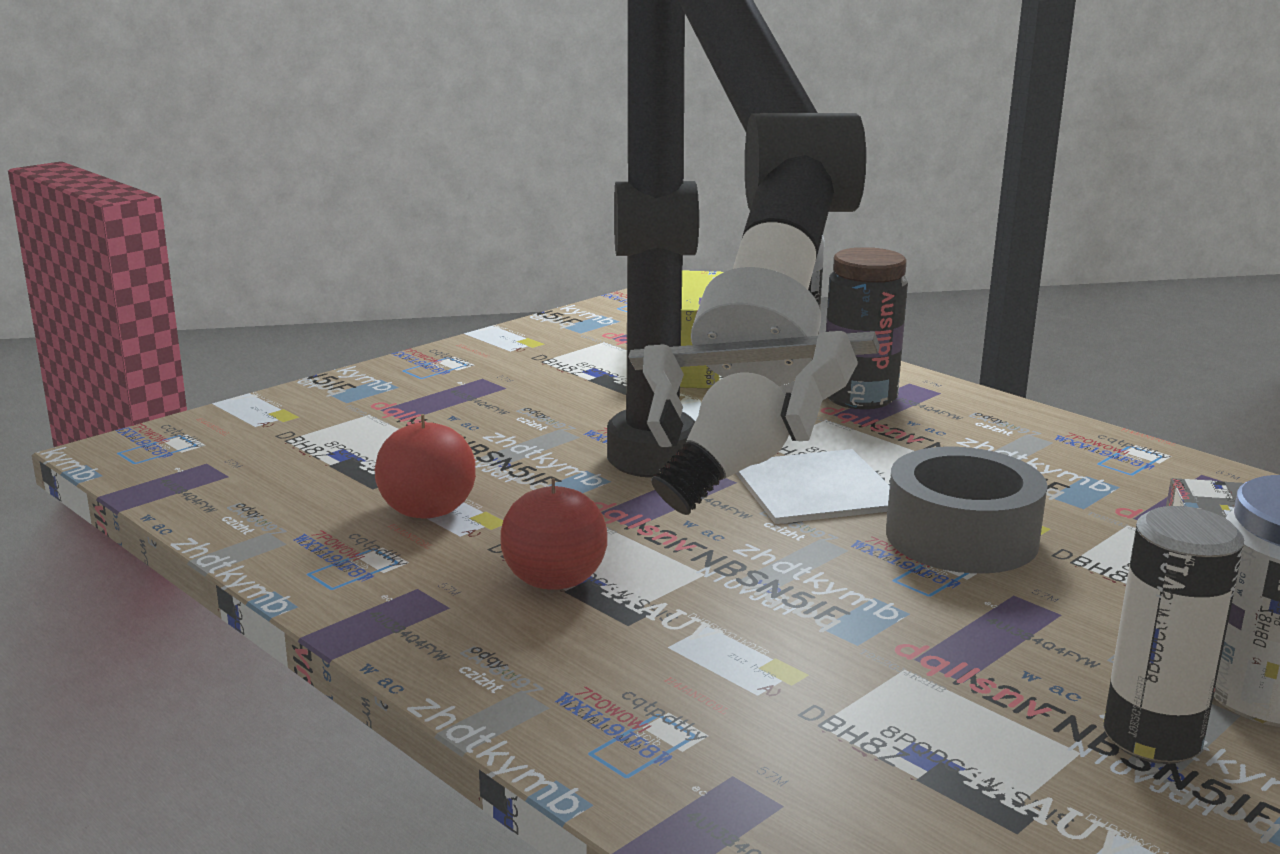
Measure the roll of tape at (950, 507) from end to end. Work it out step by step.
Real size ≈ 10.5 cm
Opposite edges: (888, 500), (1042, 519)
Size in pixels = √((1042 - 888)² + (519 - 500)²) = 155 px
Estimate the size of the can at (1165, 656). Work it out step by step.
Real size ≈ 14.0 cm
Opposite edges: (1144, 760), (1195, 508)
Size in pixels = √((1195 - 1144)² + (760 - 508)²) = 257 px
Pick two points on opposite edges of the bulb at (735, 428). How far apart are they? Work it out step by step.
Real size ≈ 7.7 cm
Opposite edges: (664, 500), (778, 386)
Size in pixels = √((778 - 664)² + (500 - 386)²) = 161 px
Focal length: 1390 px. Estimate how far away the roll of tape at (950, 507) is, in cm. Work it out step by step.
Distance from the camera = focal length × real size / size in pixels = 1390 × 10.5 / 155 = 94.2 cm
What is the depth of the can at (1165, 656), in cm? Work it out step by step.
Distance from the camera = focal length × real size / size in pixels = 1390 × 14.0 / 257 = 75.7 cm
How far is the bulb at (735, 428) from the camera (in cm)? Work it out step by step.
Distance from the camera = focal length × real size / size in pixels = 1390 × 7.7 / 161 = 66.5 cm
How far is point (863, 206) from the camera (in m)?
3.75
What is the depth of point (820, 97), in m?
3.61
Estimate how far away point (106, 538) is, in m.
2.46
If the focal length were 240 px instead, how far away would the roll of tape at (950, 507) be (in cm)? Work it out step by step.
Distance from the camera = focal length × real size / size in pixels = 240 × 10.5 / 155 = 16.3 cm
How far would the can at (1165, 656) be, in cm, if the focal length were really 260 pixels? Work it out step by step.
Distance from the camera = focal length × real size / size in pixels = 260 × 14.0 / 257 = 14.2 cm
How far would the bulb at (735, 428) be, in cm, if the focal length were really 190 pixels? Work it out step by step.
Distance from the camera = focal length × real size / size in pixels = 190 × 7.7 / 161 = 9.1 cm
